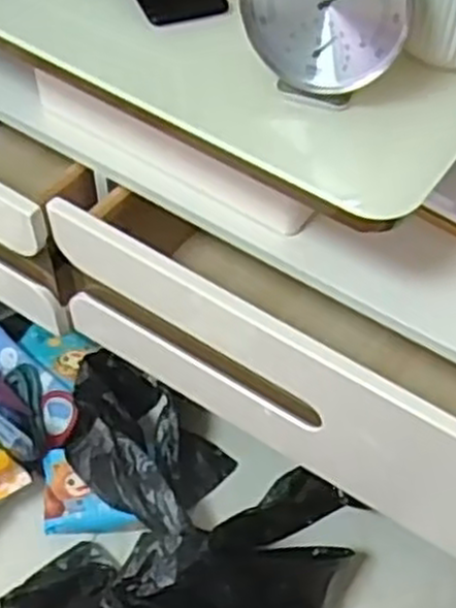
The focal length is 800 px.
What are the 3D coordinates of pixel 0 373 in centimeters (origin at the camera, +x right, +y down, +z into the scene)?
(-25.4, 7.8, 91.0)

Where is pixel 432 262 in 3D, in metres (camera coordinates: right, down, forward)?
(0.183, -0.037, 0.704)

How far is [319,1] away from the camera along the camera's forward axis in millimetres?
577

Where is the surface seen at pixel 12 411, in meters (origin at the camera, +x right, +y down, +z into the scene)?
(-0.222, 0.112, 0.839)

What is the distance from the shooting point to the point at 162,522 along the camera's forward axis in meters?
0.790

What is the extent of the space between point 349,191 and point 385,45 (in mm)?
120

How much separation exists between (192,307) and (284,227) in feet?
0.408

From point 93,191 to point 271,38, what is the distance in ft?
0.877

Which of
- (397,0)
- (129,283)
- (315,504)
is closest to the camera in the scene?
(397,0)

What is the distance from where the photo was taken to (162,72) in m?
0.756

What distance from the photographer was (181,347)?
2.485 feet

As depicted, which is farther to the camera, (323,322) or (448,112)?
(323,322)

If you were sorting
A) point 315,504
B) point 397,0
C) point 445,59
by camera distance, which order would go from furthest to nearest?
point 315,504
point 445,59
point 397,0

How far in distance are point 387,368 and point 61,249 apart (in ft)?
1.139

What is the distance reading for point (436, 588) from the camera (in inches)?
31.92

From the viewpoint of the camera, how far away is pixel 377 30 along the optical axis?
22.56 inches

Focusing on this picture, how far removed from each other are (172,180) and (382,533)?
42.4cm

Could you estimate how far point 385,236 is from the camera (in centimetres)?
71.0

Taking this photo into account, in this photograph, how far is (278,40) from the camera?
59.7cm

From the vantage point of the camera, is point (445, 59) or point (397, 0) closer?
point (397, 0)

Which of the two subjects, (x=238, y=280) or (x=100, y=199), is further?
(x=238, y=280)

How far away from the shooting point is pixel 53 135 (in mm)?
796

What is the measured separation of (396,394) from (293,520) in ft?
0.896
